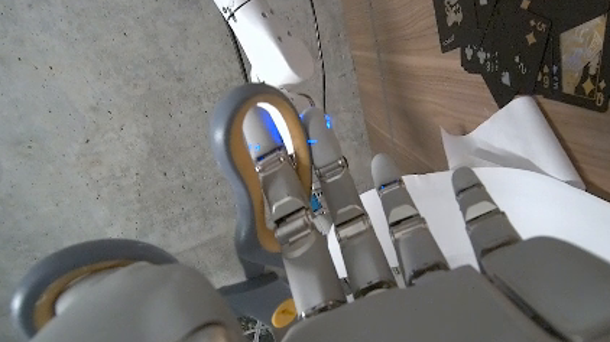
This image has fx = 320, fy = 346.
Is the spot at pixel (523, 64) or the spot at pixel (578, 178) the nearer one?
That would be the spot at pixel (578, 178).

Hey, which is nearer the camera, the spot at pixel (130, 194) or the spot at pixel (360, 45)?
It's the spot at pixel (360, 45).

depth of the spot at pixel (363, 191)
Approximately 102.2 cm.

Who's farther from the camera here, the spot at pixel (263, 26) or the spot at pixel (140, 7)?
The spot at pixel (140, 7).

